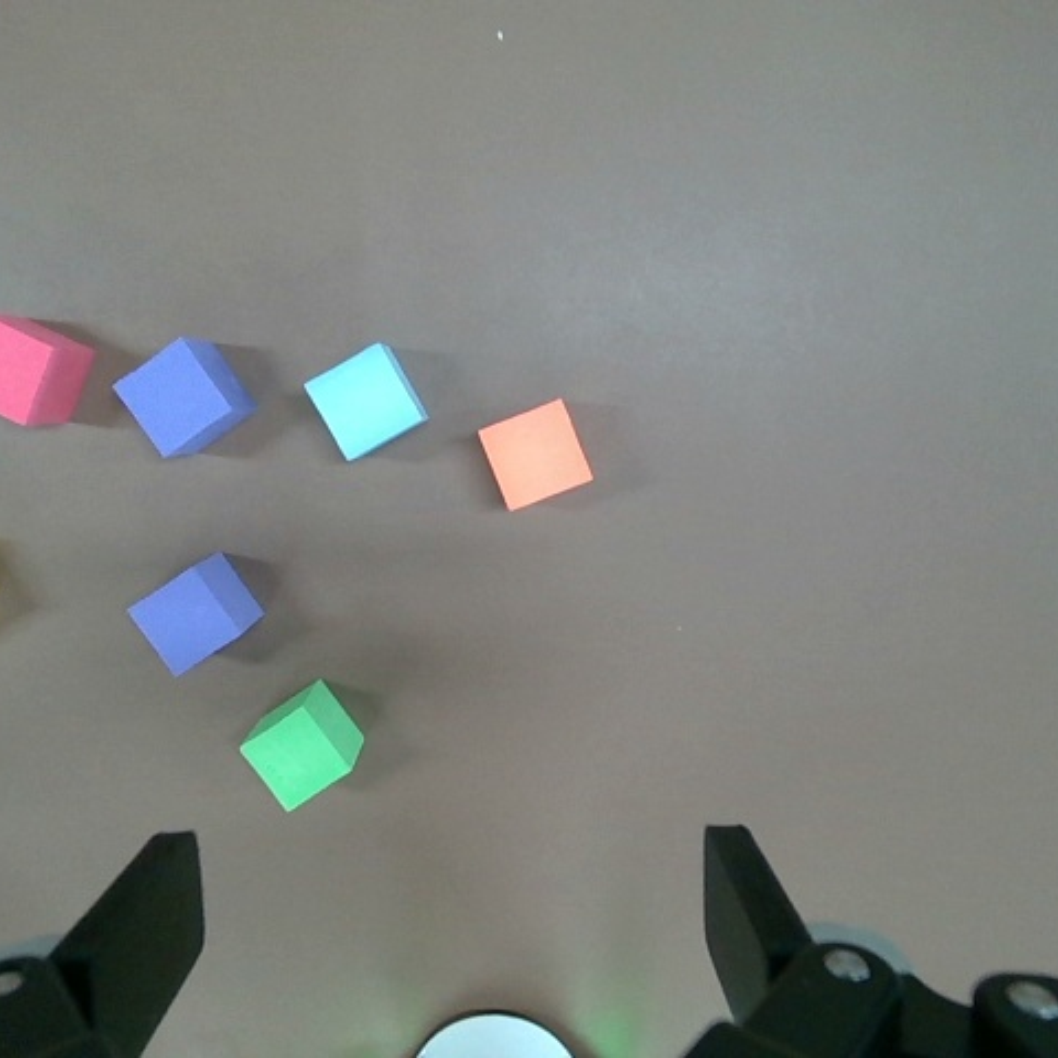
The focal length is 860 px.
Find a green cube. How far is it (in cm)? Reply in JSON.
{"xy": [303, 746], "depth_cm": 62.2}
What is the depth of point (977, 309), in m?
0.62
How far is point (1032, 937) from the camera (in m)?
0.70
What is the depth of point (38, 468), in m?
0.65
